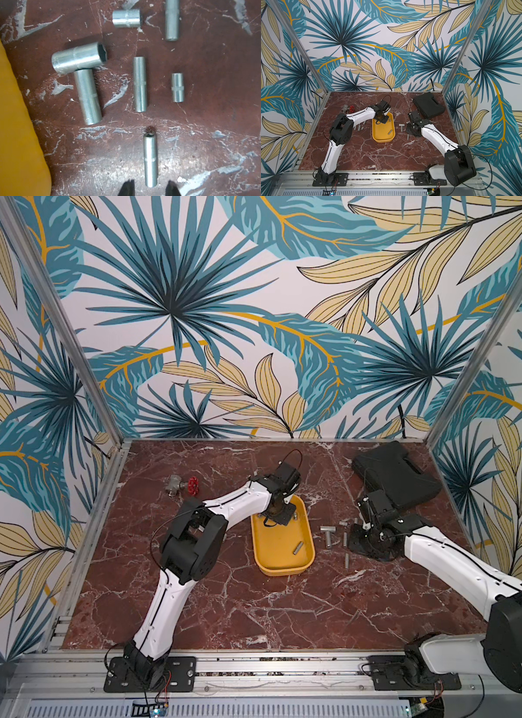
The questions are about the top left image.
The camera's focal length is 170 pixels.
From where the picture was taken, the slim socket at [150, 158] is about 0.162m away.
